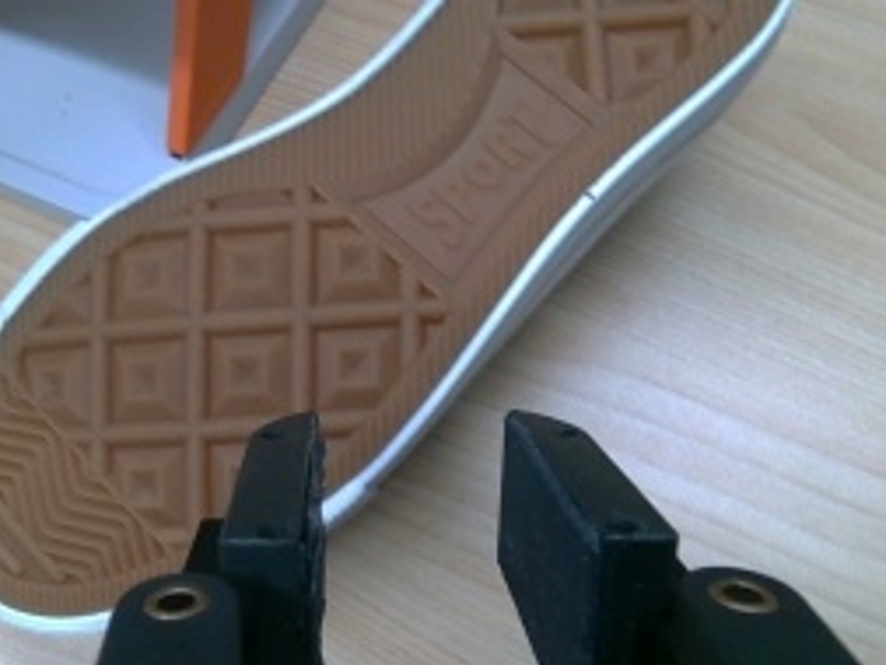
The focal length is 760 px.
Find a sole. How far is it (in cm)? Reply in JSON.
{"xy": [309, 278], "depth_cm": 17.1}
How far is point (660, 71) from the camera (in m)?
0.170
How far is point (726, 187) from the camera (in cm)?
23.1
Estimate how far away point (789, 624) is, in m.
0.066
